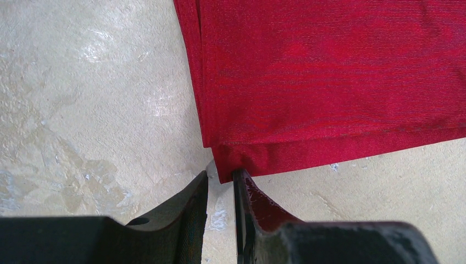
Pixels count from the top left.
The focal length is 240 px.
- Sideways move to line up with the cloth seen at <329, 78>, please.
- 0.059 metres to the right.
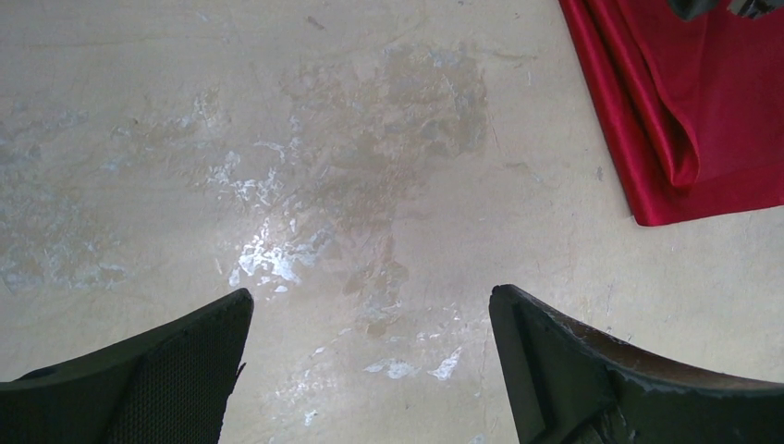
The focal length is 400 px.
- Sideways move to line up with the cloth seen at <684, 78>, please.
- 0.227 metres to the right.
